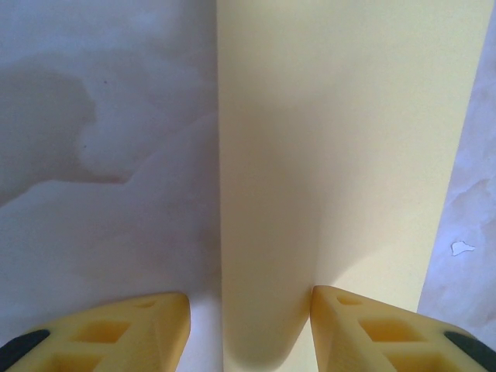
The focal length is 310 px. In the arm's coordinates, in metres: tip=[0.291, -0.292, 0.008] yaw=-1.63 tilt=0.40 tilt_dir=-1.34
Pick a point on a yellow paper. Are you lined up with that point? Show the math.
Yellow paper: at (343, 97)
Going straight down, the gripper lands at: (245, 299)
Gap right in the image ~ 0.023 m
Gap up in the image ~ 0.060 m
Image right, in the arm's axes = (cos(yaw), sin(yaw)) = (cos(-1.63), sin(-1.63)) = (-0.059, -0.998)
Image up, in the arm's axes = (-sin(yaw), cos(yaw)) = (0.998, -0.059)
Move = gap right * image right + gap up * image up = 0.023 * (-0.059, -0.998) + 0.060 * (0.998, -0.059) = (0.059, -0.026) m
Target = tip + move = (0.291, -0.292) + (0.059, -0.026) = (0.350, -0.318) m
Distance to move = sqrt(0.059**2 + (-0.026)**2) = 0.064 m
Lined up (within 0.02 m)? 0.064 >= 0.02, so no
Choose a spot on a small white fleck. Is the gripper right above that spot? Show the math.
Small white fleck: at (459, 247)
Going straight down, the gripper lands at: (245, 299)
Gap right in the image ~ 0.090 m
Gap up in the image ~ 0.002 m
Image right, in the arm's axes = (cos(yaw), sin(yaw)) = (cos(-1.63), sin(-1.63)) = (-0.059, -0.998)
Image up, in the arm's axes = (-sin(yaw), cos(yaw)) = (0.998, -0.059)
Move = gap right * image right + gap up * image up = 0.090 * (-0.059, -0.998) + 0.002 * (0.998, -0.059) = (-0.003, -0.090) m
Target = tip + move = (0.291, -0.292) + (-0.003, -0.090) = (0.288, -0.382) m
Distance to move = sqrt((-0.003)**2 + (-0.090)**2) = 0.090 m
Lined up (within 0.02 m)? 0.090 >= 0.02, so no
